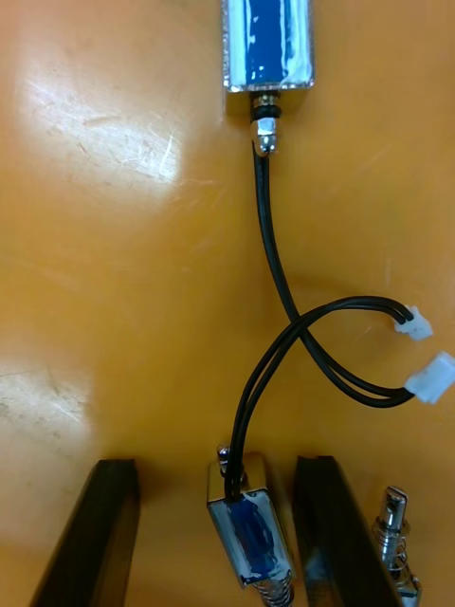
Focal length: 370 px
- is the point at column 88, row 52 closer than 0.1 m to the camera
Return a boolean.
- True
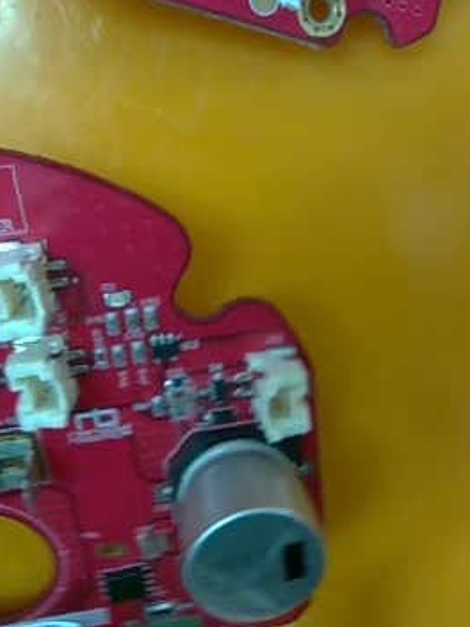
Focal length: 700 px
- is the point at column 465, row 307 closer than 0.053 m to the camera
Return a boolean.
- False
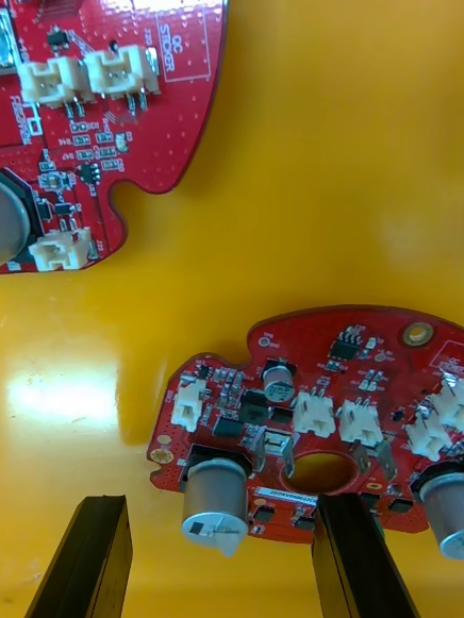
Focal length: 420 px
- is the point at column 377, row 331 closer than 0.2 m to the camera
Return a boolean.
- True
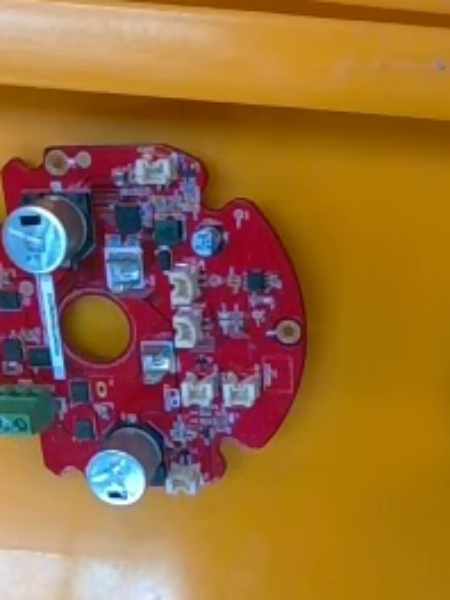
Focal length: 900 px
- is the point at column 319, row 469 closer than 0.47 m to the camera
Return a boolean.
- True
